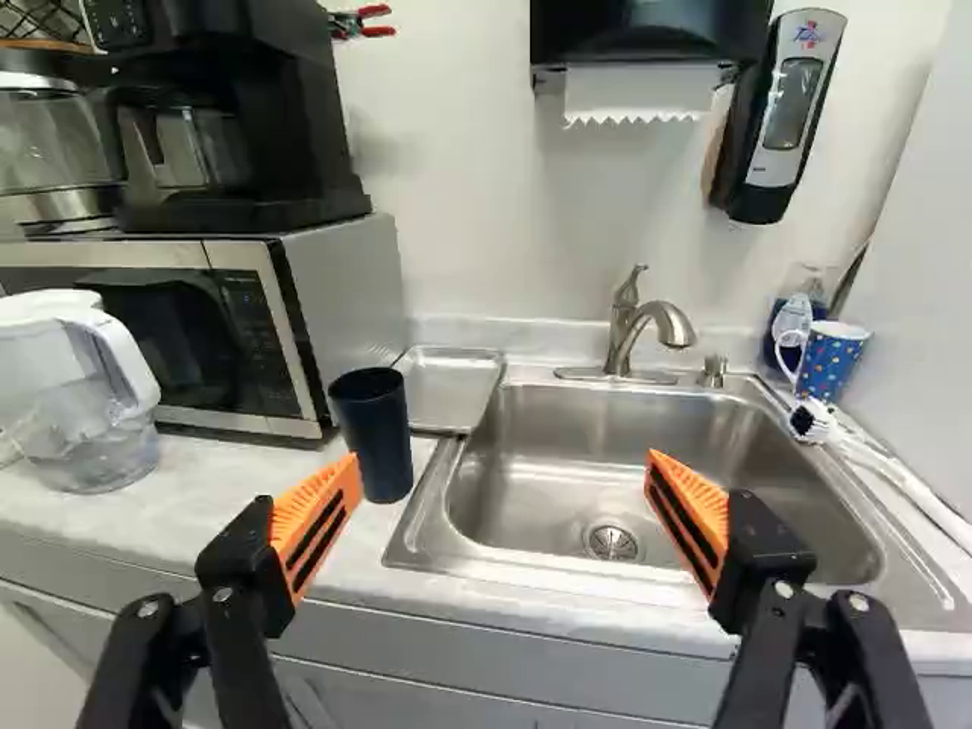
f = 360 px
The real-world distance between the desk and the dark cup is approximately 29.0 centimetres.
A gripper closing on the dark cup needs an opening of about 7.9 centimetres.
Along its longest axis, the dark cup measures 18.2 centimetres.
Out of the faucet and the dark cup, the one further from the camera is the faucet.
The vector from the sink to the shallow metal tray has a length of 23.0 centimetres.
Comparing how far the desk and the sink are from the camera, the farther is the sink.
